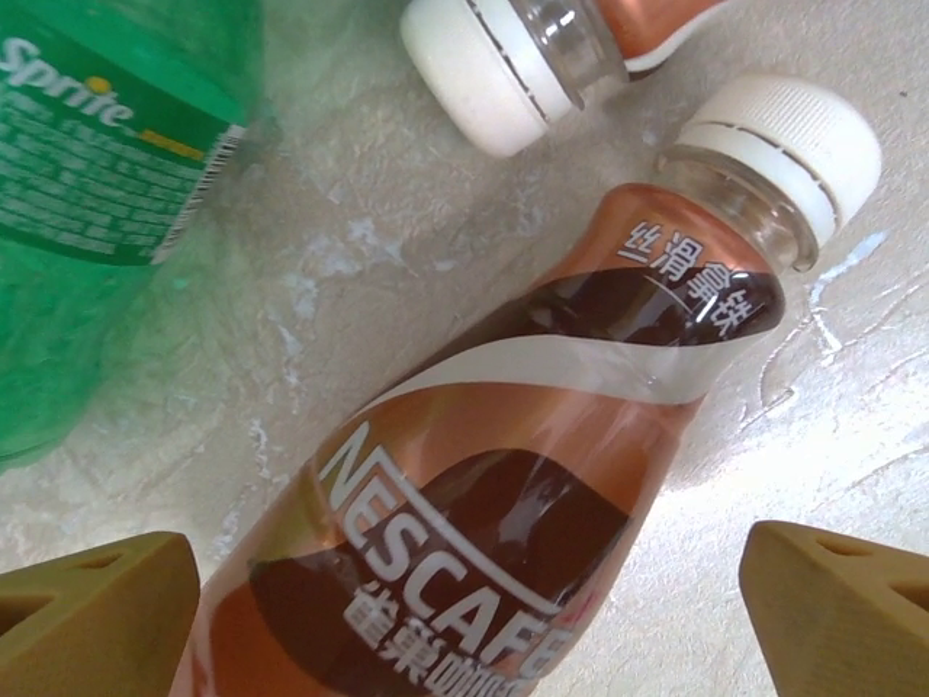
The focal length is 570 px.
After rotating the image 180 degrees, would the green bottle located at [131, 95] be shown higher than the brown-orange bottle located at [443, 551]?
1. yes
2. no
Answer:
2.
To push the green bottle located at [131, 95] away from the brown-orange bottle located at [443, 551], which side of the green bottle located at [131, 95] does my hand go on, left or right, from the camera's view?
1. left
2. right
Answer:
2.
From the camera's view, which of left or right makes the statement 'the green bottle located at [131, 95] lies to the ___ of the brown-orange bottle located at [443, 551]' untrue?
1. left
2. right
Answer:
2.
